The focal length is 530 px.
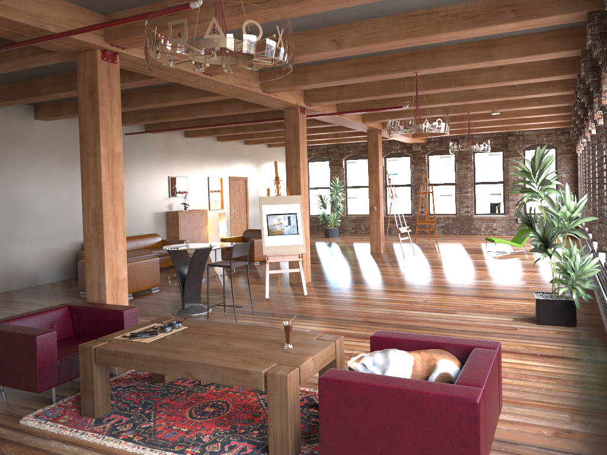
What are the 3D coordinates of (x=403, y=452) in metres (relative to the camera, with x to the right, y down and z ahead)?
(0.52, 1.29, 2.72)

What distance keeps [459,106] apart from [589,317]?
18.2ft

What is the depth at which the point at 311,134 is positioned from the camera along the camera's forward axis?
45.6ft

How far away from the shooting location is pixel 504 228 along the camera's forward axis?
53.7ft

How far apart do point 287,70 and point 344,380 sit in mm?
1766

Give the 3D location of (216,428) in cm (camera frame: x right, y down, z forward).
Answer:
(-60, 155, 362)

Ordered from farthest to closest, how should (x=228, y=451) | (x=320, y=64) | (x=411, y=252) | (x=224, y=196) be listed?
(x=224, y=196), (x=411, y=252), (x=320, y=64), (x=228, y=451)

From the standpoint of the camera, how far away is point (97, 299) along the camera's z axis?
17.2ft

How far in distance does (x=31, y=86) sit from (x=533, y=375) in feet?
24.6

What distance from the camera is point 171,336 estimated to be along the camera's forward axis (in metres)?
4.04

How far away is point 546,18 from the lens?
4710 mm

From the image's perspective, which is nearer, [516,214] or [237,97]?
[516,214]

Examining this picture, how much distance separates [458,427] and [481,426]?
11 cm

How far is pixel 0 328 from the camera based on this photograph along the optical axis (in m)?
4.25

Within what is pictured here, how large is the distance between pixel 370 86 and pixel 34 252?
6.87 metres

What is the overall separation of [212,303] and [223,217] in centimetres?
651

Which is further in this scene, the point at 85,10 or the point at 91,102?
the point at 91,102

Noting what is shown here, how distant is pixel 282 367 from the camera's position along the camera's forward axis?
3.24m

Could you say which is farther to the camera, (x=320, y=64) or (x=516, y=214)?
(x=320, y=64)

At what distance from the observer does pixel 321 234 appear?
62.7 feet

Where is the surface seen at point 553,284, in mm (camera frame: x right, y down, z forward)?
(2934, 955, 6153)

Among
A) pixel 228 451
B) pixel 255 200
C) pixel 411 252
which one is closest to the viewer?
pixel 228 451

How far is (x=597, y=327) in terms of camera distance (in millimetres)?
5923
